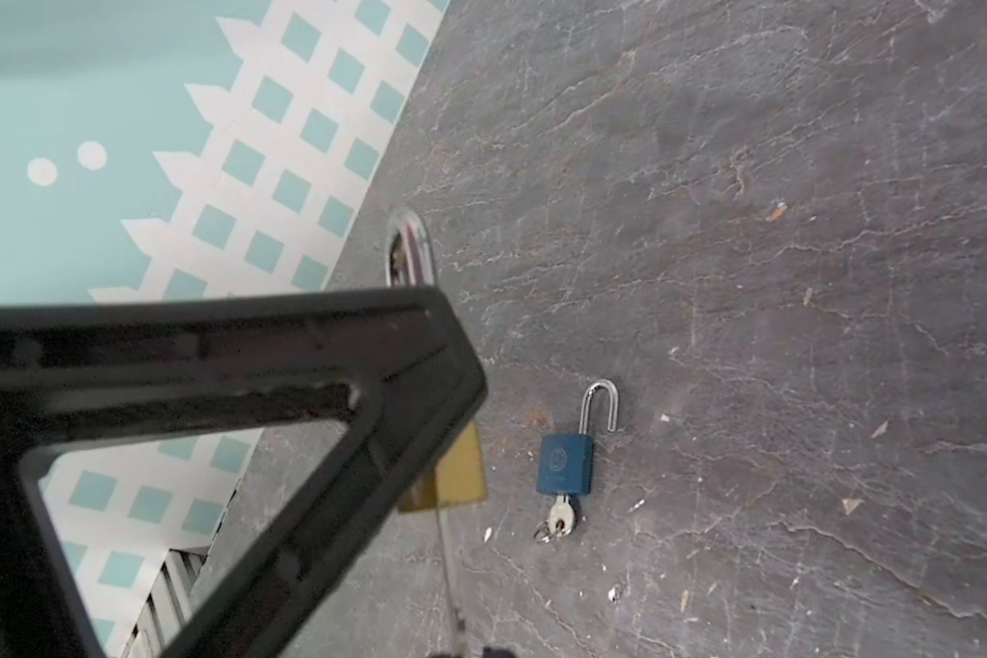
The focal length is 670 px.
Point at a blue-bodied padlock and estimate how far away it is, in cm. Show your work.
Location: (565, 460)
Edges: (537, 538), (601, 379)
Apparent size = sqrt((601 - 537)^2 + (538 - 379)^2) = 171 px
True size ≈ 7.4 cm
Distance = focal length * true size / apparent size = 670 * 7.4 / 171 = 29.0 cm
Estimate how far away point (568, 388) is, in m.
0.324
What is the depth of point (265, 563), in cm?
7.2
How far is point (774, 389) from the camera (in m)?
0.246
